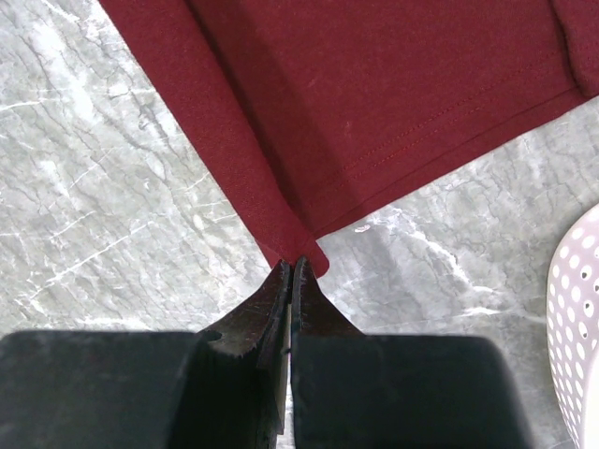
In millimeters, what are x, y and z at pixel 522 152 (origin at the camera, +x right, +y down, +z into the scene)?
(113, -36, 191)

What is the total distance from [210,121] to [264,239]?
69mm

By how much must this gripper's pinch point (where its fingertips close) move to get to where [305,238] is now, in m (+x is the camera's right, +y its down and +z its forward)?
(0.005, -0.010, 0.052)

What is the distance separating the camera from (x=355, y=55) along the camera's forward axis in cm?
17.7

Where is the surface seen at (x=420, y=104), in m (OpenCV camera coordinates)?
(0.057, -0.059, 0.183)

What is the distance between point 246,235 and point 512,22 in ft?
0.561

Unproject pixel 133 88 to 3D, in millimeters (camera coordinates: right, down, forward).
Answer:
(-91, -70, 191)

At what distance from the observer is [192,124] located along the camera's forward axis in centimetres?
18.7

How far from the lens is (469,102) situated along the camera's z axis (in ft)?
0.593

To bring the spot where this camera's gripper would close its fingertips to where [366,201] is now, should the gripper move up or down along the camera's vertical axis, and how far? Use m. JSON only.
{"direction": "up", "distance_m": 0.030}

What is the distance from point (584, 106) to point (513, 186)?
0.162 feet

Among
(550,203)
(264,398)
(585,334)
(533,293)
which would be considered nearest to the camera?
(264,398)

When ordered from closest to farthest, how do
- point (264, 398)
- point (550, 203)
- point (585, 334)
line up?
point (264, 398) < point (585, 334) < point (550, 203)

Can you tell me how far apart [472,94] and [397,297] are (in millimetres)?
122

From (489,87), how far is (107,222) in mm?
224

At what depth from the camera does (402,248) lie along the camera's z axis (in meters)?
0.215

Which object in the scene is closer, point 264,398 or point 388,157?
point 264,398

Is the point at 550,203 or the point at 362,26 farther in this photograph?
the point at 550,203

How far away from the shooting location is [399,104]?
184mm

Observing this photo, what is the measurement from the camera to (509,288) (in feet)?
0.721

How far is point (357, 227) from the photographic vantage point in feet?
0.694

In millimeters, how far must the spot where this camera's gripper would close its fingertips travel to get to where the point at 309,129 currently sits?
79

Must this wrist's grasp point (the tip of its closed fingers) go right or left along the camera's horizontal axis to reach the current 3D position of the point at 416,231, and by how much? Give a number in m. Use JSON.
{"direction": "right", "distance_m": 0.068}

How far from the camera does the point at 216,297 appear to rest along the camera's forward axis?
23.5cm

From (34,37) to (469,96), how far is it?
22.1 cm

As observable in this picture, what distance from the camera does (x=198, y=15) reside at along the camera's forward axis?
175 mm
